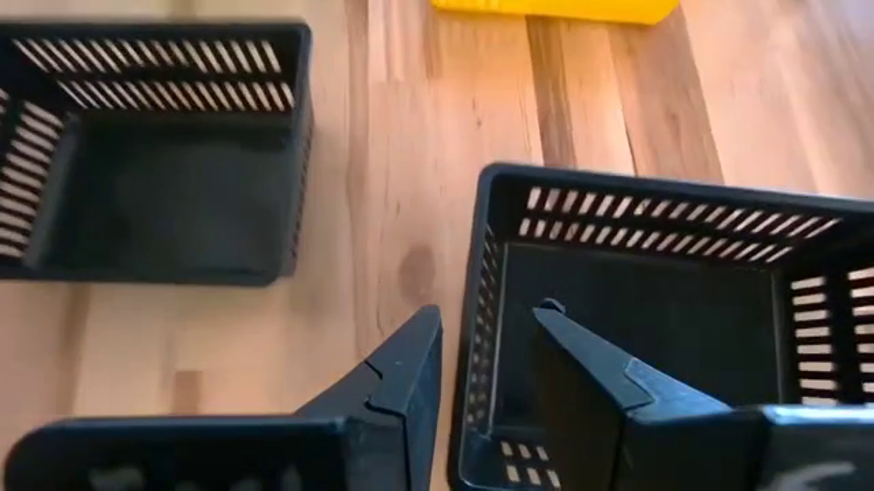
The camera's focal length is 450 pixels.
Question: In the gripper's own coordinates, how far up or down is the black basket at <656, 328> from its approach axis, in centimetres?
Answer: 4.8 centimeters down.

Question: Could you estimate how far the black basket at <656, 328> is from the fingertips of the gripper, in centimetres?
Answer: 12.3 centimeters.

